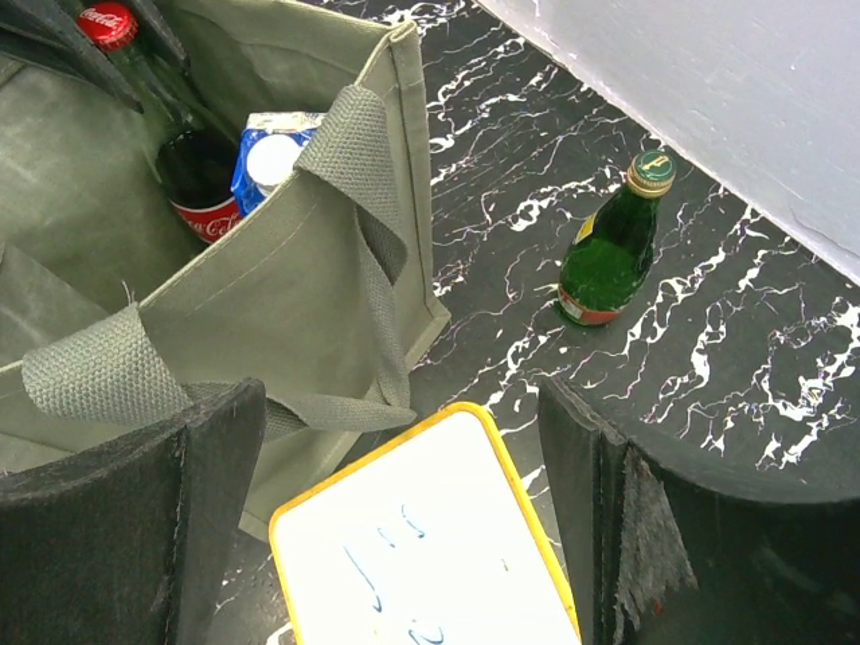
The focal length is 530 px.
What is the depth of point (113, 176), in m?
0.33
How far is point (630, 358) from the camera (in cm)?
47.3
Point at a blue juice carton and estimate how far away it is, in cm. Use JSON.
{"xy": [273, 141], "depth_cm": 27.5}
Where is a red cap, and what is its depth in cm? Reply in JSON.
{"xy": [109, 23], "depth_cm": 25.2}
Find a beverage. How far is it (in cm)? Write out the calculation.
Position in the image: (610, 254)
Endpoints: (589, 219), (652, 256)
Size in pixels = √((652 − 589)² + (256 − 219)²) = 73 px
Actual size ≈ 5.5 cm
Depth = focal length × actual size / size in pixels = 530 × 5.5 / 73 = 39.9 cm
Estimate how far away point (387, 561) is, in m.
0.33
